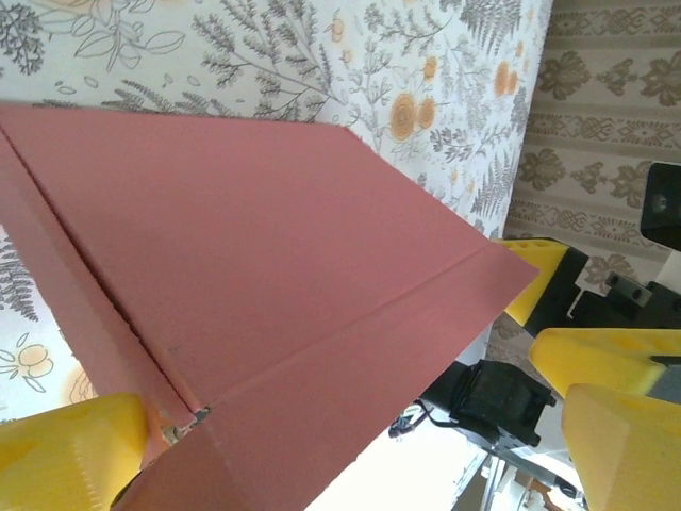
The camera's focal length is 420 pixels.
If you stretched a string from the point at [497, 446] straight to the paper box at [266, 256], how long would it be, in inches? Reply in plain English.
Close to 16.2 inches.
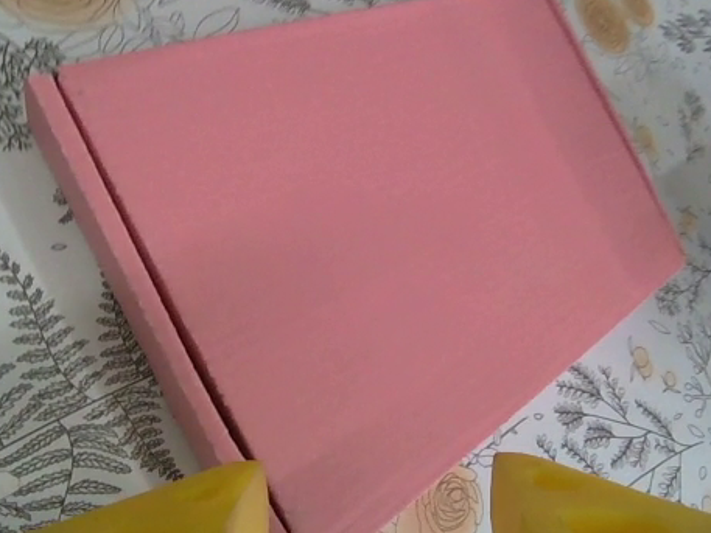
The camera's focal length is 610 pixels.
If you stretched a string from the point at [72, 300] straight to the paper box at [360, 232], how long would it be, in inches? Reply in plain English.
Close to 3.0 inches.
